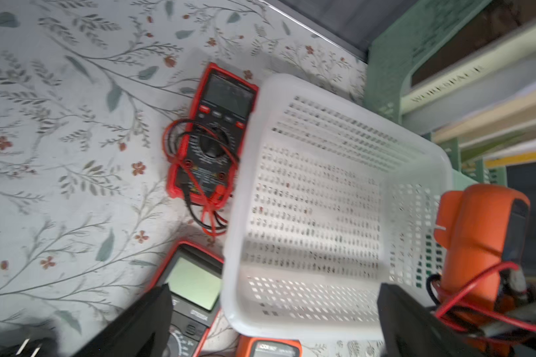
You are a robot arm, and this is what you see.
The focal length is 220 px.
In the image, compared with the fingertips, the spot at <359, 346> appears lower.
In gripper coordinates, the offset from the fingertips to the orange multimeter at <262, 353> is 0.011 m to the left, 0.218 m down and 0.084 m forward.
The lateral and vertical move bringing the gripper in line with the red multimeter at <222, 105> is 0.064 m to the left and 0.028 m up.
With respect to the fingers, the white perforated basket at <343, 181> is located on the right.
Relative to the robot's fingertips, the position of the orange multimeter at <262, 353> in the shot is lower.
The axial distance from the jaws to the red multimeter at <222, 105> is 0.232 m.
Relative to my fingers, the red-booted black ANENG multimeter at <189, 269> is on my left.
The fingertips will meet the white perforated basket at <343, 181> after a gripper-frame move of 0.130 m to the right, 0.110 m down and 0.289 m forward.
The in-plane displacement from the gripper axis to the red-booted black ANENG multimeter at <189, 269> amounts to 0.095 m to the left and 0.123 m down.
